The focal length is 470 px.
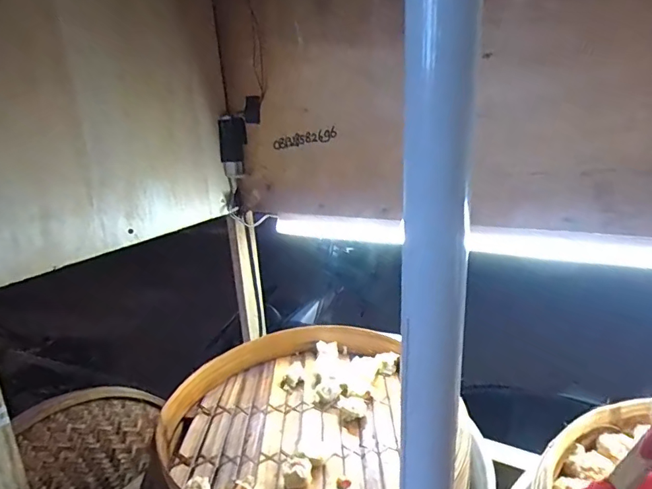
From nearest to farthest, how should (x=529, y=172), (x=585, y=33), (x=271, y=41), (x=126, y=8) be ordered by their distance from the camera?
(x=585, y=33), (x=529, y=172), (x=126, y=8), (x=271, y=41)

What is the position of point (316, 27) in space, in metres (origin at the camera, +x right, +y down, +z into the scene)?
(-0.014, -0.316, 0.678)

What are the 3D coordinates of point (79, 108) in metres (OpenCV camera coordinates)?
(-0.298, -0.165, 0.562)

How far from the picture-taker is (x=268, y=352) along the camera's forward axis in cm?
75.8

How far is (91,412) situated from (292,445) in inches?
13.64

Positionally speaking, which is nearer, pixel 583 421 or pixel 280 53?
pixel 583 421

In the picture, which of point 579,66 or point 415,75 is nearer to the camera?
point 415,75

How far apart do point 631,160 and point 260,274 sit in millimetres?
620

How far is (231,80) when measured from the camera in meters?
0.764

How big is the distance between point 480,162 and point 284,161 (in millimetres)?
328

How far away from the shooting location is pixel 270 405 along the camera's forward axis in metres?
0.677

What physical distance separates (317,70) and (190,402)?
52.1cm

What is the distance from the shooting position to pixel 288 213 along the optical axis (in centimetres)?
79.9

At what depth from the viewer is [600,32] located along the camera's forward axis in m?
0.492

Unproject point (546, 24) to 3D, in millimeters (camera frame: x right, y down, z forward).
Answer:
(243, -242, 513)

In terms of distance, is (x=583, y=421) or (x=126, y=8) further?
(x=126, y=8)

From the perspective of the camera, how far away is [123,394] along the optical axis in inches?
30.53

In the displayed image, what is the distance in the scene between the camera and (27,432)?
2.181 feet

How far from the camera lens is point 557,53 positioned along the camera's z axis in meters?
0.514

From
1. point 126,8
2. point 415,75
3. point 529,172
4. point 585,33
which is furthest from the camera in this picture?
point 126,8

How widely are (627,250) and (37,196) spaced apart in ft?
2.376

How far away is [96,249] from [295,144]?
1.083ft

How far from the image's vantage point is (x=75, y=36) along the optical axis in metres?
0.568
